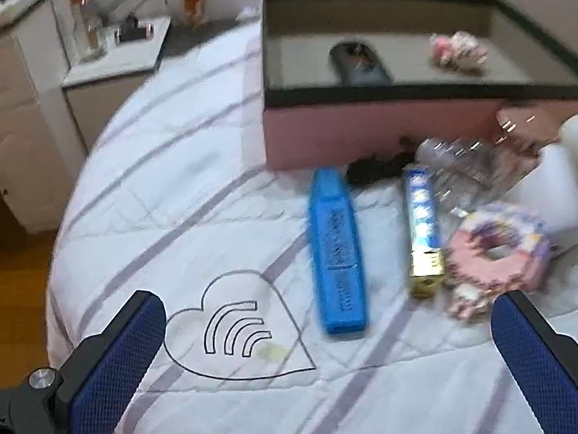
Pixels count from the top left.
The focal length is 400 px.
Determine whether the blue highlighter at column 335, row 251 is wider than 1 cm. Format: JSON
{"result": true}
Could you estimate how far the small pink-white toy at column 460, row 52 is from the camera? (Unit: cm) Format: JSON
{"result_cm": 34.8}
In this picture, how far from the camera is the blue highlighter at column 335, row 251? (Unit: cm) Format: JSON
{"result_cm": 19.6}
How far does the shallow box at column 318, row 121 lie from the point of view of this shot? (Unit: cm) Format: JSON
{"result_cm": 23.7}
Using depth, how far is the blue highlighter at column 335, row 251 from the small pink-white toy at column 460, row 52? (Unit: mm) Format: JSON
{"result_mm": 252}
